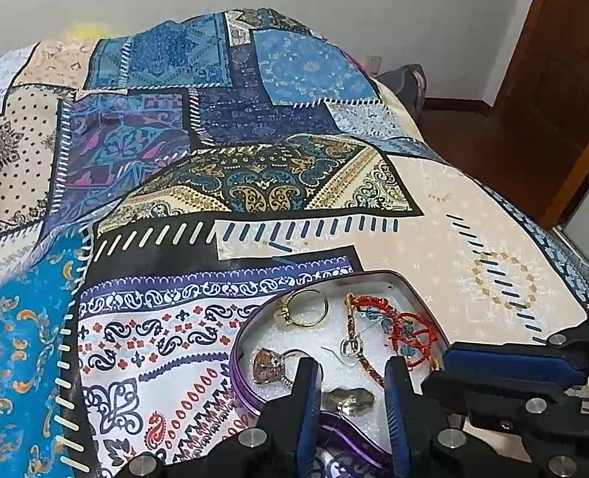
the purple-rimmed tin tray seen at (245, 370) z-depth	135 millimetres.
depth at the small silver hook earring seen at (352, 347)	160 millimetres.
nearer of the patchwork bedspread seen at (176, 227) and the surface at (283, 105)	The patchwork bedspread seen at (176, 227).
line length the patchwork bedspread seen at (176, 227) to the purple-rimmed tin tray seen at (245, 370)	107 millimetres.
the surface at (435, 79) distance from lens	1752 millimetres.
the surface at (496, 117) z-depth	1880 millimetres.
range the small silver hook earring seen at (352, 347) to the surface at (266, 27)	653 millimetres.
